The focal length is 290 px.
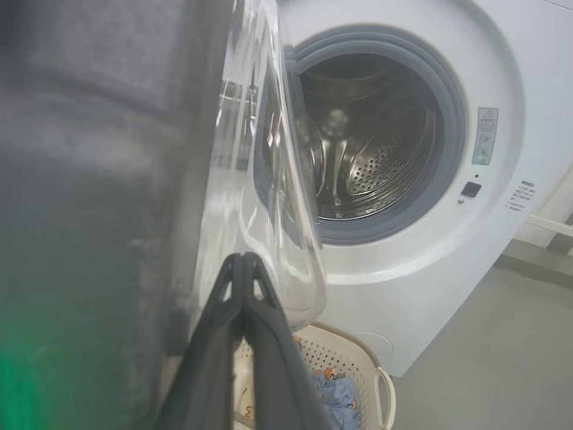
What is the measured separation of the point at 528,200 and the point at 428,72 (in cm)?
25.2

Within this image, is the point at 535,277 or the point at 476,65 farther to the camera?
the point at 535,277

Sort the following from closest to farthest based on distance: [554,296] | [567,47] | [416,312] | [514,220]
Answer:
[567,47]
[514,220]
[416,312]
[554,296]

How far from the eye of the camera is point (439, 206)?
1.705 ft

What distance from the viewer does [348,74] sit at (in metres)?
0.450

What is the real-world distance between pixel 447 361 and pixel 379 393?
0.395 metres

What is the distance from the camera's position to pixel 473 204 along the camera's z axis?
0.511 meters

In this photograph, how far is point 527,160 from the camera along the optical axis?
45.7cm

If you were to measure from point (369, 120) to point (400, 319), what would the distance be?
0.393 metres

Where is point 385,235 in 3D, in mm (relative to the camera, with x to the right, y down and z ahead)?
(178, 39, 550)

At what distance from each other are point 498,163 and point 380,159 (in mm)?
170

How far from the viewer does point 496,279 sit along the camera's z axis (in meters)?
1.306

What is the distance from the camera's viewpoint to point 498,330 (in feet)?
3.256

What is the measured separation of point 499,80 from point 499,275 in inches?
47.53

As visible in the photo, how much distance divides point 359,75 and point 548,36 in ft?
0.750

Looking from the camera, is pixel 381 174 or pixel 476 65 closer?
pixel 476 65

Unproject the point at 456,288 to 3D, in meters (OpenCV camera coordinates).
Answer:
(0.310, 0.135, 0.561)

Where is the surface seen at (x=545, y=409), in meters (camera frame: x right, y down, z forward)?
(0.653, 0.489, 0.748)

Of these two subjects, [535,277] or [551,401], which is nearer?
[551,401]

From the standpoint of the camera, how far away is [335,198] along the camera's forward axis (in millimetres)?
558

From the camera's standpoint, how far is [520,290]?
1281 millimetres

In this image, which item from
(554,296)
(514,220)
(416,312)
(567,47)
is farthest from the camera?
(554,296)

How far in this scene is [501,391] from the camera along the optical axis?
0.763 metres
